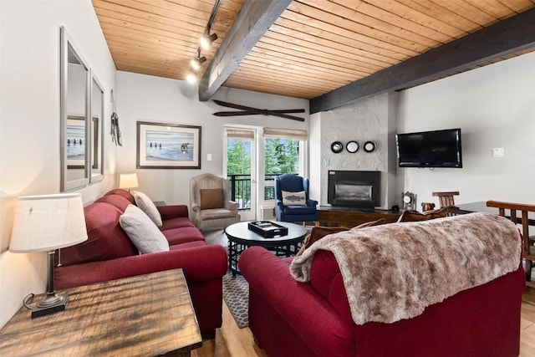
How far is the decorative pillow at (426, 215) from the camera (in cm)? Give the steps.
Edge pixels: (399, 217), (448, 214)
Real size: about 28.8 cm
Size in the image = sqrt((448 - 399)^2 + (217 - 214)^2) = 49 px
Focal length: about 260 px
Distance from the camera = focal length * real size / size in the image = 260 * 28.8 / 49 = 152.8 cm
